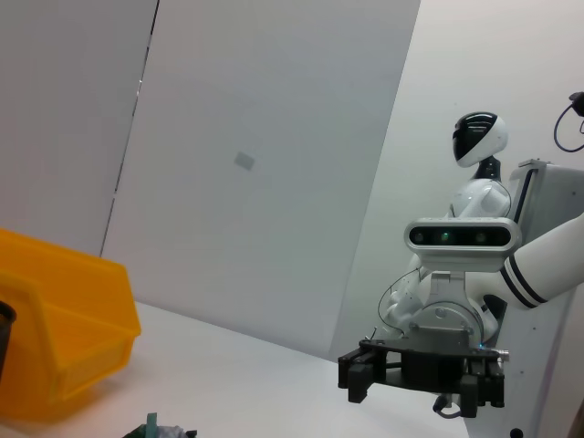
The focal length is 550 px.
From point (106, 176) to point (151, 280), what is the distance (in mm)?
181

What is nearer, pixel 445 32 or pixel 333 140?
pixel 333 140

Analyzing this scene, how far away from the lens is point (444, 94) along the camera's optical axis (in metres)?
2.694

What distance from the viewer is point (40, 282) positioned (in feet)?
1.890

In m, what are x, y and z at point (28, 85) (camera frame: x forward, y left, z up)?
(0.658, 0.301, 0.160)

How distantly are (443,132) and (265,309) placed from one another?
2.065 m

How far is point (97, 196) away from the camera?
0.869m

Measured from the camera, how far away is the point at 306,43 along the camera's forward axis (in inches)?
33.59

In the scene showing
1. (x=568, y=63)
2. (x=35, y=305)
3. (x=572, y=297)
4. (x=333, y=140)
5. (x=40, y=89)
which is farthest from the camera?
(x=568, y=63)

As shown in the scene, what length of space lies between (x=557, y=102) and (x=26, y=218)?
255.1 centimetres

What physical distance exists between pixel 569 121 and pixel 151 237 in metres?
2.376

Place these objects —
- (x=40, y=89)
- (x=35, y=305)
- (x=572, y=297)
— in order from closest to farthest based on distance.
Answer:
(x=35, y=305) → (x=40, y=89) → (x=572, y=297)

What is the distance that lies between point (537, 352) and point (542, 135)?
1.142m

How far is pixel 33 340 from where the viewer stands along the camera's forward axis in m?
0.440

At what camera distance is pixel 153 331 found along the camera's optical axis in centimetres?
77.2

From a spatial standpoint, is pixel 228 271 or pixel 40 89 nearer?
pixel 40 89

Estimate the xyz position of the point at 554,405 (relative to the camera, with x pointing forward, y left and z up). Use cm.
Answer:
(210.2, -100.5, -69.2)

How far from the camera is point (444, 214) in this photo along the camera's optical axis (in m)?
2.693

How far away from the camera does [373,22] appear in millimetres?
835

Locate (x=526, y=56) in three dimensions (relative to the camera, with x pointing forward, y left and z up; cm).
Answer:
(264.3, -112.9, 77.9)

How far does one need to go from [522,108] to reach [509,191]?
0.750 metres

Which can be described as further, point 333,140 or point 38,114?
point 333,140

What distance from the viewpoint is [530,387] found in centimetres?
196.2
